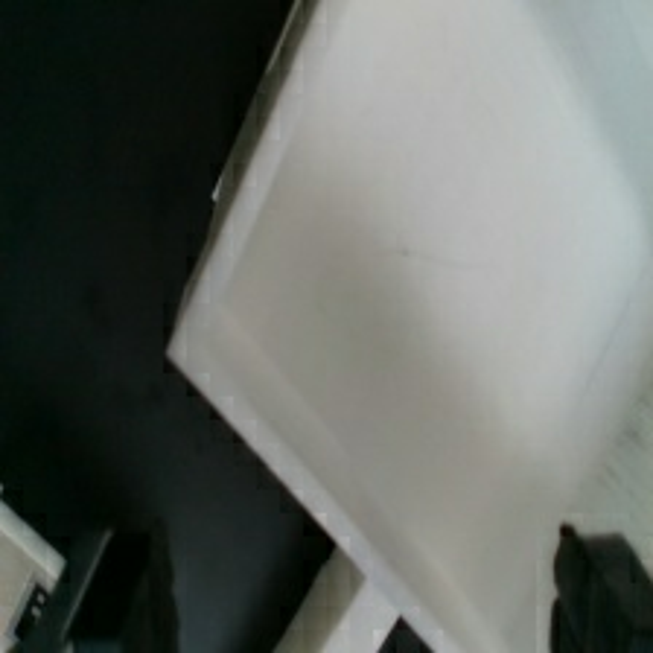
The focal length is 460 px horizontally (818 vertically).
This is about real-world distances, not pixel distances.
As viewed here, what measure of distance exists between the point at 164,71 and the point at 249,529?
12.2 centimetres

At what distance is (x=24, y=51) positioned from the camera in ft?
0.58

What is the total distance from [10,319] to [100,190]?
0.05 m

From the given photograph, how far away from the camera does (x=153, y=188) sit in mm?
191

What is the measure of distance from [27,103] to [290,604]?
170 millimetres

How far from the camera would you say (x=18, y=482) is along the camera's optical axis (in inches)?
7.87

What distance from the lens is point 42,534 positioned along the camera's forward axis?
205mm

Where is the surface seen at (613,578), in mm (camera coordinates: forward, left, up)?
(75, -46, -24)

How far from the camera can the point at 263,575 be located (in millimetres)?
228

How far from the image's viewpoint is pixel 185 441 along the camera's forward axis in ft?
0.69

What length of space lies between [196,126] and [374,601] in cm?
13.9

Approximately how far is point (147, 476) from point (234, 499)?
0.04 m

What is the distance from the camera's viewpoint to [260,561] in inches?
8.92

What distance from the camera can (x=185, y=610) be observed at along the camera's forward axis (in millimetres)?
223

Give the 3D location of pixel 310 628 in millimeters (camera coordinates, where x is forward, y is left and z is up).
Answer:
(227, 10, -85)

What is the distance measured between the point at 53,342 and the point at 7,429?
0.03 meters

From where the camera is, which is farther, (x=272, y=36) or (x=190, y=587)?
(x=190, y=587)

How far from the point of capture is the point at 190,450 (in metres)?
0.21

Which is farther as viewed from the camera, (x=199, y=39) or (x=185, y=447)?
(x=185, y=447)

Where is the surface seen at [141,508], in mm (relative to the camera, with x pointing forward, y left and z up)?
(212, 87, -48)
